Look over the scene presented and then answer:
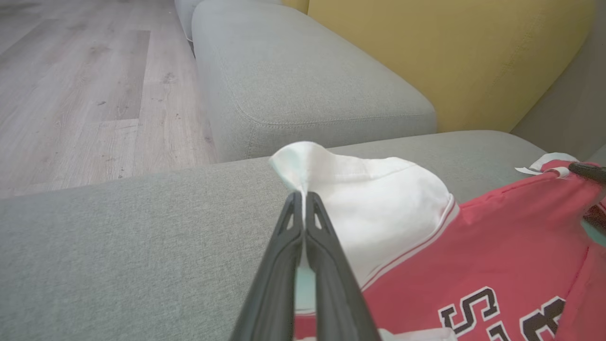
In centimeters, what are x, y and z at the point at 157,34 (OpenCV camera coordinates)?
(-100.1, -100.4, 155.2)

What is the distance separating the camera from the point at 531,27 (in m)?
0.47

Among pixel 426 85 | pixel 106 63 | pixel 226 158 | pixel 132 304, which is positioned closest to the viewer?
pixel 132 304

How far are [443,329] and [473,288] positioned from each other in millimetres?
58

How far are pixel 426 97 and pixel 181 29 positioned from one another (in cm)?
185.8

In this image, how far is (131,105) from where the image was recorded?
0.94m

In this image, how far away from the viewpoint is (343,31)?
100.4cm

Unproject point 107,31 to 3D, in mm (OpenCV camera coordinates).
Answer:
(-1310, -998, 1483)

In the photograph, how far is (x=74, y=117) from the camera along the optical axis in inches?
32.98

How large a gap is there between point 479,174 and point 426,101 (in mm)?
354

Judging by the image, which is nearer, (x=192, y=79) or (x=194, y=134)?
(x=194, y=134)

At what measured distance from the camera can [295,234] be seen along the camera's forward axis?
0.08m

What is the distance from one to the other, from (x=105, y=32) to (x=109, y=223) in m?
1.98

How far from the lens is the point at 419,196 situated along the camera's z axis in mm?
146

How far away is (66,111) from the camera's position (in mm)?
856

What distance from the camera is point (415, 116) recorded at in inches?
22.20

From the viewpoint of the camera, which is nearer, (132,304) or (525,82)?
(132,304)

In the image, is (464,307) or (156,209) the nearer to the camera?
(464,307)

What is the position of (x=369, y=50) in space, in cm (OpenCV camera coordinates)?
(25.7, -49.4, 87.1)

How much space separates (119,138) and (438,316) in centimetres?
100.9

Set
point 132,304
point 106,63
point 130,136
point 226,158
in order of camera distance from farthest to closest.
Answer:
point 106,63
point 130,136
point 226,158
point 132,304

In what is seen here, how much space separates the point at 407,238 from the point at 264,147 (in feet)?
1.13

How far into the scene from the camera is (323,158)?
121 mm
